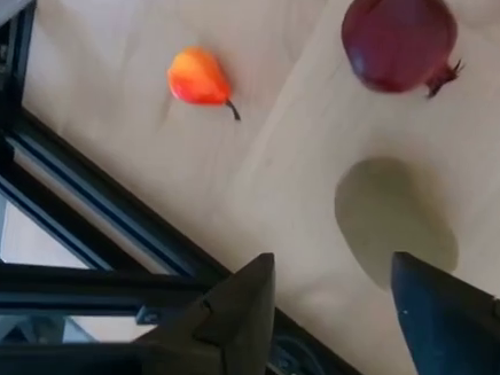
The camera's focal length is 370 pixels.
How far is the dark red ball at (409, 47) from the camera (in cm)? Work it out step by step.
Actual size ≈ 4.5 cm
Edge pixels: (343, 47), (453, 47)
Size in pixels = 453 - 343 = 110 px
Depth = focal length × actual size / size in pixels = 370 × 4.5 / 110 = 15.1 cm
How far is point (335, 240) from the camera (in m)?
0.231
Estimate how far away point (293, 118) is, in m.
0.215
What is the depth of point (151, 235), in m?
0.266
